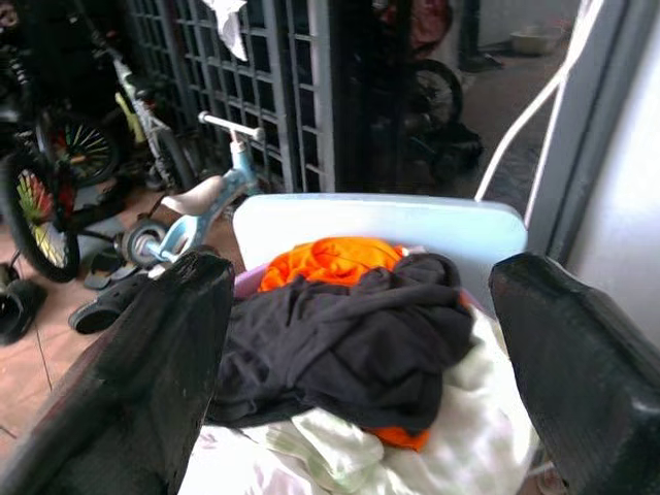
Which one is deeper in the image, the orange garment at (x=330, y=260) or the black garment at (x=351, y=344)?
the orange garment
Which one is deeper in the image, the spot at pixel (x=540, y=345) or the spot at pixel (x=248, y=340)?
the spot at pixel (x=248, y=340)
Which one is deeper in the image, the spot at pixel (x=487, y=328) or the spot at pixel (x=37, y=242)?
the spot at pixel (x=37, y=242)
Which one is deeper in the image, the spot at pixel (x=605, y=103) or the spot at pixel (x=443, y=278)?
the spot at pixel (x=605, y=103)
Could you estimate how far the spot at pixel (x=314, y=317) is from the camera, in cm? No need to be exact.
about 38 centimetres
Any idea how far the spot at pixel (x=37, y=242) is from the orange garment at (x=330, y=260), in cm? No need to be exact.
about 108 centimetres
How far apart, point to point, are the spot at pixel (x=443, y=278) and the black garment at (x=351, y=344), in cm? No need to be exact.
about 13 centimetres
